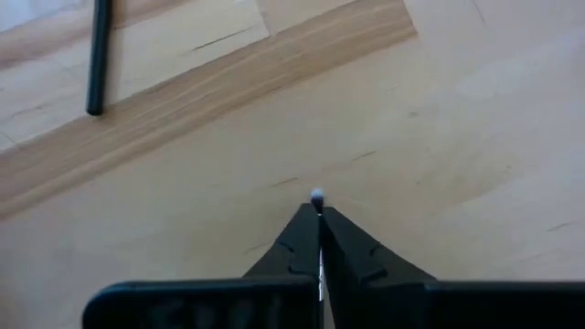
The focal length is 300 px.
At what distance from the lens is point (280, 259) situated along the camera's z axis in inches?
2.61

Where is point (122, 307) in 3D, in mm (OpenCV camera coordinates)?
(-21, 17, 36)

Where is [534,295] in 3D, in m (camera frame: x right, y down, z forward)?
(0.030, 0.016, 0.036)

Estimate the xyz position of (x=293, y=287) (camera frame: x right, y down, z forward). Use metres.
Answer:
(0.000, 0.015, 0.037)

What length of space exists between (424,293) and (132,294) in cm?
3.7

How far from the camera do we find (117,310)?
0.04 metres

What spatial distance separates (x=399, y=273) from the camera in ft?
0.20

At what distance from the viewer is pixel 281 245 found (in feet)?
0.24

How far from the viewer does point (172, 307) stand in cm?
3.6

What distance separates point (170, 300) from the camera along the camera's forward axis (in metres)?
0.04

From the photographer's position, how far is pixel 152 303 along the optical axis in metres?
0.04

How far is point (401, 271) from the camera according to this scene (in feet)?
0.20

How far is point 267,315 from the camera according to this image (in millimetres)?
37
